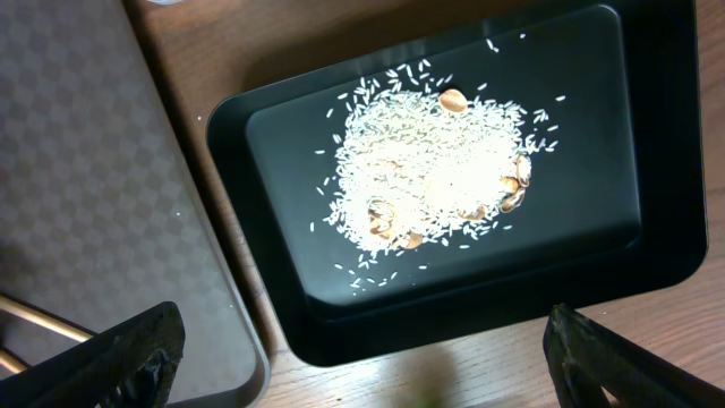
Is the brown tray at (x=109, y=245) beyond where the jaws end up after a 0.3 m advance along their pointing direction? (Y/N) N
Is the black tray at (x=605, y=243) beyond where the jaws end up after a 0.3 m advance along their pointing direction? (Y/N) N
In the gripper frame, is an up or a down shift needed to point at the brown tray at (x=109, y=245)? down
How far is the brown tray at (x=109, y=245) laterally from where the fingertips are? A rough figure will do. 7 in to the left
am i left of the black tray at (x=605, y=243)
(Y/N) Y
